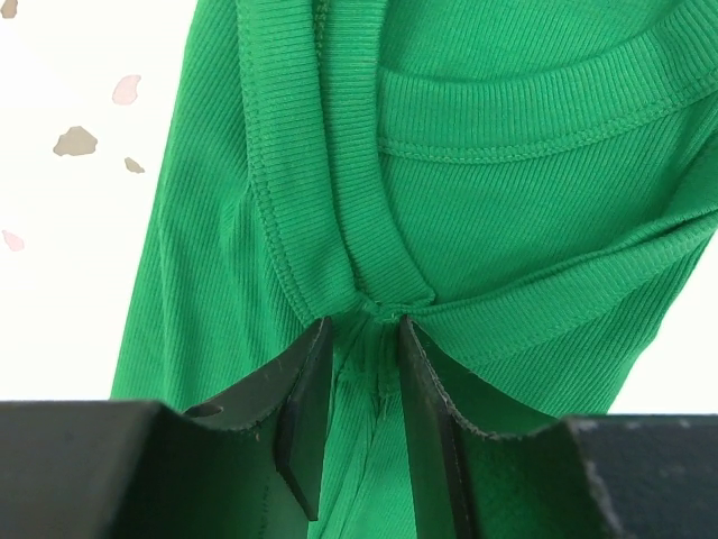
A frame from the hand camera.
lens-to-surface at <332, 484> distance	0.157 m
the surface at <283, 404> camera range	0.078 m
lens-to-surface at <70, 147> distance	0.158 m
